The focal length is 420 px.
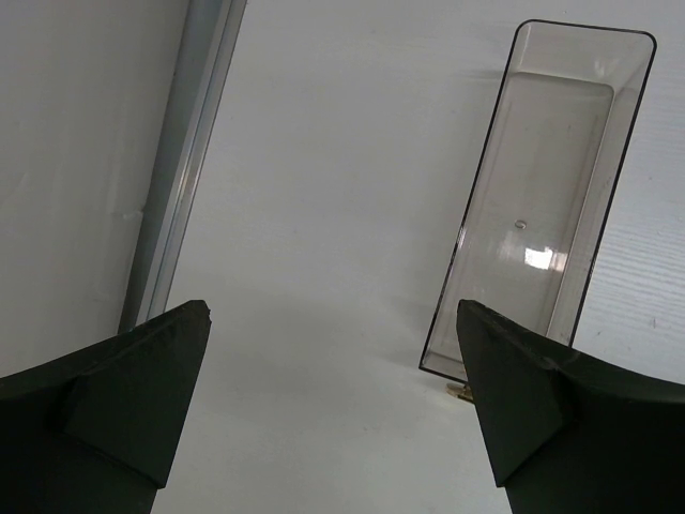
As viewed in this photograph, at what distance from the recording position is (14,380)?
79mm

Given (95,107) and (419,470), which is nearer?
(419,470)

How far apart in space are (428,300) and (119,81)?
1.122ft

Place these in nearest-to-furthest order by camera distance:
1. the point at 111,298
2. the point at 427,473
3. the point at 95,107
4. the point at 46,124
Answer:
the point at 427,473, the point at 46,124, the point at 95,107, the point at 111,298

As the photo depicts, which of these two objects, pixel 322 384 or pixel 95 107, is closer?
pixel 322 384

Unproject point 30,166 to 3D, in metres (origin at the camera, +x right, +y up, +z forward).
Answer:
(-0.246, 0.075, 0.323)

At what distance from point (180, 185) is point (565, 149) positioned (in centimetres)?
33.8

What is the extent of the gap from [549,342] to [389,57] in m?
0.304

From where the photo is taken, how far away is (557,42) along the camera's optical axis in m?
0.267

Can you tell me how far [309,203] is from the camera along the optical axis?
1.138 feet

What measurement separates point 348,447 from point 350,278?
0.425 feet

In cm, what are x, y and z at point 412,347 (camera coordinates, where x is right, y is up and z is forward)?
(5.1, -6.4, 31.6)

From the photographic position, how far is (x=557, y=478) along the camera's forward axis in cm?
8.0

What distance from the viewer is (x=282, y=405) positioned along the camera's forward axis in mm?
338

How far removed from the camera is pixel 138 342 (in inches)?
4.04

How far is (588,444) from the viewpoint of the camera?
7.0 cm

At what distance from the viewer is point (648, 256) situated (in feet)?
0.921
